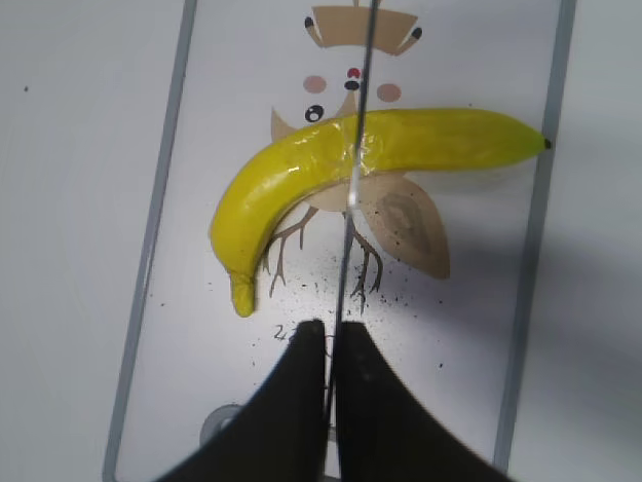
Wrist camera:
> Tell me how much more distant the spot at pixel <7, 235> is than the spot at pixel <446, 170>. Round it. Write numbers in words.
Seven centimetres.
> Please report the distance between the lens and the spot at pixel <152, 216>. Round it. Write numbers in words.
Thirty centimetres.
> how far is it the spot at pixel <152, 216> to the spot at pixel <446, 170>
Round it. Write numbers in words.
Seventeen centimetres.
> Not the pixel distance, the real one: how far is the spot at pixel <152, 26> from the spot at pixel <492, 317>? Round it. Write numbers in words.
Twenty-six centimetres.
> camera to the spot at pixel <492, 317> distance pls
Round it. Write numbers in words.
Twenty-seven centimetres.
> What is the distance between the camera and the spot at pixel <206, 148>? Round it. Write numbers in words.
Thirty centimetres.
